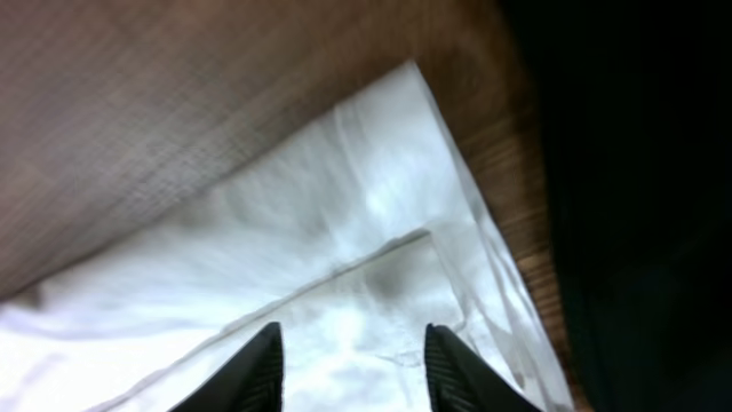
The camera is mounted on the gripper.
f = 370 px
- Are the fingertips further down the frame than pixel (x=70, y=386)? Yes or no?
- no
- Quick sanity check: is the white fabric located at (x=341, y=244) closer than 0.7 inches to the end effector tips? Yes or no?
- no
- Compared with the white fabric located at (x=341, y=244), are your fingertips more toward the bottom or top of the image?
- bottom
